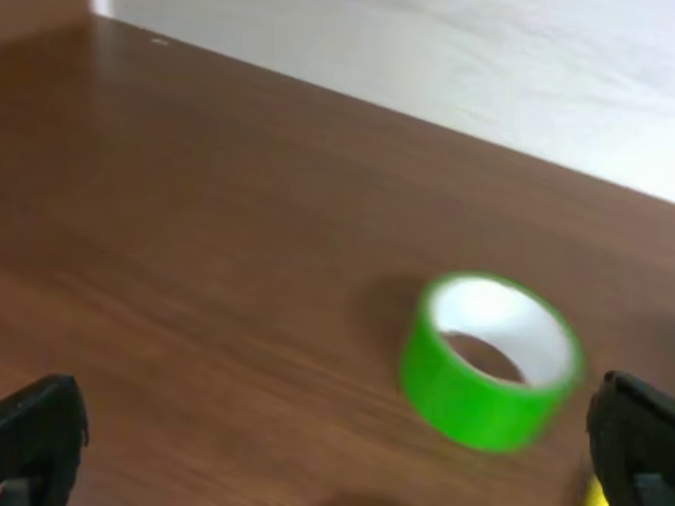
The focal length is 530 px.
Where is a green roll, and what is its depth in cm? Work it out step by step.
Location: (490, 411)
Edge pixels: (419, 311), (553, 411)
Size in the image = √((553 - 419)² + (411 - 311)²) = 167 px
Real size ≈ 8.6 cm
Depth = focal length · real size / size in the image = 530 · 8.6 / 167 = 27.3 cm
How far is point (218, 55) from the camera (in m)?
0.667
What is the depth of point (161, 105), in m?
0.529
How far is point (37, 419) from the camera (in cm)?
8.1
